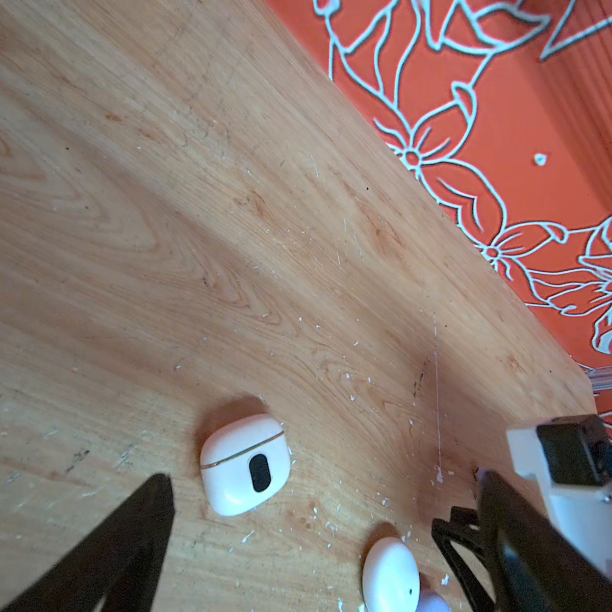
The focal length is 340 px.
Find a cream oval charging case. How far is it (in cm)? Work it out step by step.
Position in the image: (244, 460)
Edges: (202, 479), (288, 450)
Size in pixels = sqrt((288 - 202)^2 + (479 - 450)^2) = 91 px
Physical size ≈ 5.2 cm
Depth = focal length * physical size / size in pixels = 340 * 5.2 / 91 = 19.4 cm
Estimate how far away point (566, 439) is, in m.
0.197
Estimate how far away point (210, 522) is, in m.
0.198
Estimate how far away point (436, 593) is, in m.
0.266
